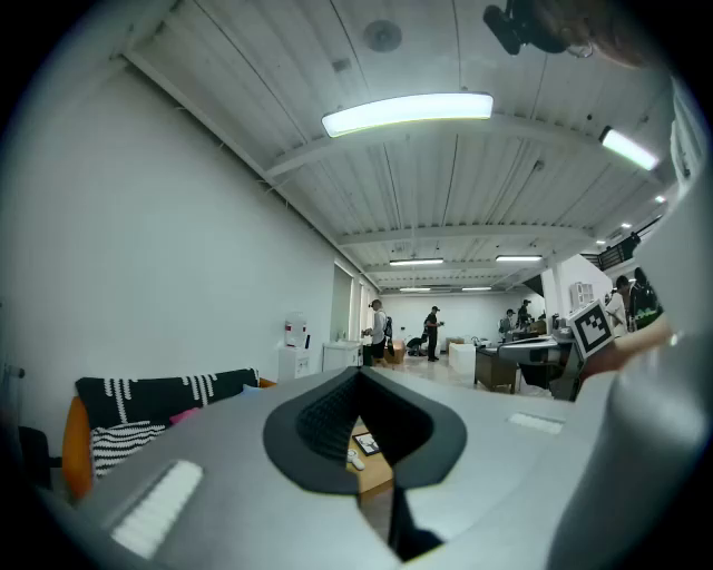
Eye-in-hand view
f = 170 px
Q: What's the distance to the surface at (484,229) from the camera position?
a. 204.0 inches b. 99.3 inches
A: b
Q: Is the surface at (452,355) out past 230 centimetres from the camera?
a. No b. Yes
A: b
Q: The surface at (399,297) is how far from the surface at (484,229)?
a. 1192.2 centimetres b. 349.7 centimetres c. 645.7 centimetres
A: b
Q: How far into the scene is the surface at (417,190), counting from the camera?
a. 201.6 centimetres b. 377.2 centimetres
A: a
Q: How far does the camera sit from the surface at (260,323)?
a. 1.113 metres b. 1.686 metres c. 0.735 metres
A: b
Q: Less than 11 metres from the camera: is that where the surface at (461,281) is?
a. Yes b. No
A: a
